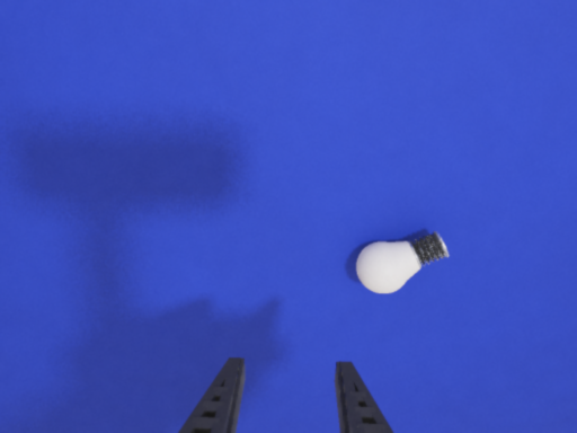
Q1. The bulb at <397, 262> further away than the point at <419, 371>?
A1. no

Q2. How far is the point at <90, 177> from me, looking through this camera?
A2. Approximately 15.4 cm.

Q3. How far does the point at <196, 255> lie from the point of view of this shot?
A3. Somewhere near 18.1 cm.

